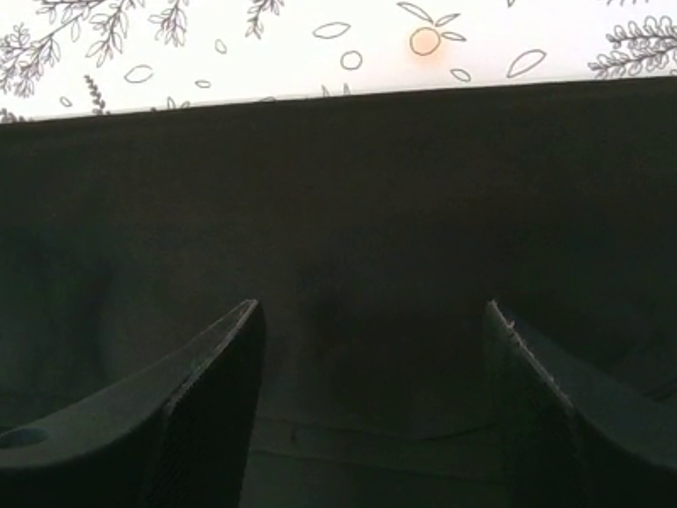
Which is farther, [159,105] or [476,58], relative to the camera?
[159,105]

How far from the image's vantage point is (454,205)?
0.180 meters

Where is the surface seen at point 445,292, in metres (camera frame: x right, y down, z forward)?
(0.030, 0.010, 0.181)

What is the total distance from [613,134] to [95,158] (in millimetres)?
155

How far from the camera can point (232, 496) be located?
0.412 feet

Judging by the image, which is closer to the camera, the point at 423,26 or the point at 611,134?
the point at 611,134

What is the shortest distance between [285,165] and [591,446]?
0.445 feet

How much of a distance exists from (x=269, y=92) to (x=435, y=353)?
3.64 inches

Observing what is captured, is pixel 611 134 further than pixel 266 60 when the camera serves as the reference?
No

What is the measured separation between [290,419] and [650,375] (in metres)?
0.100

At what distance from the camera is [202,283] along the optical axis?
0.204 m

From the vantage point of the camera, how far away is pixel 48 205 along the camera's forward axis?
0.721 ft

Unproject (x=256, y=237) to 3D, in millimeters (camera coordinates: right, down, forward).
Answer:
(-24, -5, 198)

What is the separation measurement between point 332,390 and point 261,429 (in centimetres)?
2.6

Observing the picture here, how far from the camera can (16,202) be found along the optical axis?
224 mm

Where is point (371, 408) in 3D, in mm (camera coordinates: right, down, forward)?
(10, 44, 189)

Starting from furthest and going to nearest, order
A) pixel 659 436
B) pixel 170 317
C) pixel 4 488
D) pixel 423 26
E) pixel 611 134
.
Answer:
pixel 170 317 > pixel 423 26 > pixel 611 134 > pixel 659 436 > pixel 4 488

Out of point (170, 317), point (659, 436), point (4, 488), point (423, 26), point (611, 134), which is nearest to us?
point (4, 488)

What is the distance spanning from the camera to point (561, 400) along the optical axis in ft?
0.295

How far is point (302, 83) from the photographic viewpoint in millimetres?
199

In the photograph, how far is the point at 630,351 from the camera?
0.167m

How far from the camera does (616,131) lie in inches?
6.48

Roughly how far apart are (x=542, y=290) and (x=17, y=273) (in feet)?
0.550
